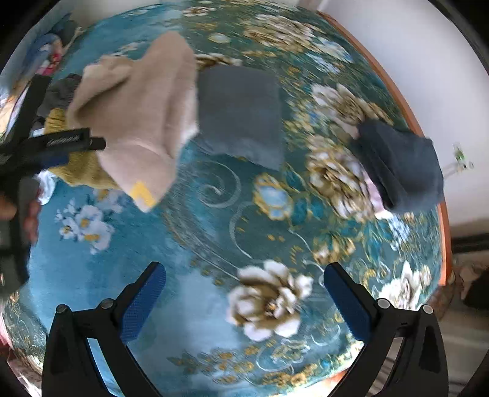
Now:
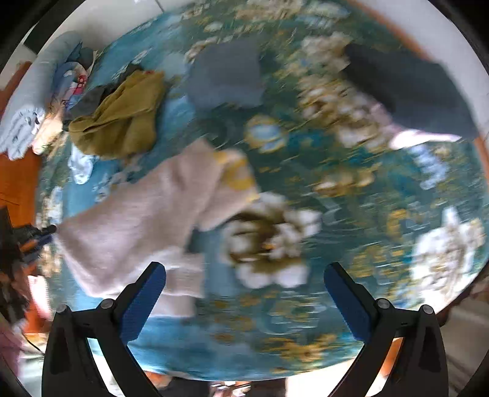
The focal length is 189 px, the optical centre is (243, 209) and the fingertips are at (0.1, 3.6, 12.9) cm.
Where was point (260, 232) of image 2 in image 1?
[265, 296]
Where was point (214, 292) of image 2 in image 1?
[220, 347]
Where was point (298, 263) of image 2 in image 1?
[293, 318]
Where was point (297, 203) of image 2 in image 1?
[297, 270]
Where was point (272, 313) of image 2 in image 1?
[271, 356]
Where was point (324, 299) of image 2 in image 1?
[309, 342]
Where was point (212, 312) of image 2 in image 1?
[217, 362]
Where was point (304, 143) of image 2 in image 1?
[309, 212]
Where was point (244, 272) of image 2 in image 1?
[249, 329]
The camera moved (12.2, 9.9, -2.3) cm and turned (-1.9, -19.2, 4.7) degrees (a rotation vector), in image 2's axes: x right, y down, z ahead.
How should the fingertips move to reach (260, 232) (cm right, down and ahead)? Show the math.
In image 1: (265, 296)
Lens distortion: small
With the camera's turn undone = (265, 296) rotated by (1.9, 19.2, -4.7) degrees = (341, 292)
Parallax in x = 341 - 260 = 81 px
Pixels from centre = 341 - 243 = 98 px
Depth = (focal length * move right - pixels from centre * move ahead) / parallax = (189 * 12.2 - 98 * (-2.3)) / 81 = (2305.8 - (-225.4)) / 81 = 2531.2 / 81 = 31.2 cm
Right of the camera = (x - centre x) * depth / focal length = (260 - 243) * 31.2 / 189 = 2.8 cm
Down from the camera = (y - centre y) * depth / focal length = (232 - 209) * 31.2 / 189 = 3.8 cm
From the fingertips = (right, down, depth) - fingertips = (2.8, 3.8, 31.2) - (0.1, 3.6, 12.9) = (2.7, 0.2, 18.3) cm
Would closing now pinch that exact spot? no
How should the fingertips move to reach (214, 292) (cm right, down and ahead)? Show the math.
In image 1: (220, 347)
Lens distortion: large, but it mostly cancels out here
With the camera's turn undone = (220, 347) rotated by (1.9, 19.2, -4.7) degrees = (295, 340)
Parallax in x = 295 - 214 = 81 px
Pixels from centre = 295 - 243 = 52 px
Depth = (focal length * move right - pixels from centre * move ahead) / parallax = (189 * 12.2 - 52 * (-2.3)) / 81 = (2305.8 - (-119.6)) / 81 = 2425.4 / 81 = 29.9 cm
Right of the camera: about -5.0 cm
Down from the camera: about 14.2 cm
From the fingertips = (right, down, depth) - fingertips = (-5.0, 14.2, 29.9) - (0.1, 3.6, 12.9) = (-5.1, 10.6, 17.0) cm
Would closing now pinch that exact spot? no
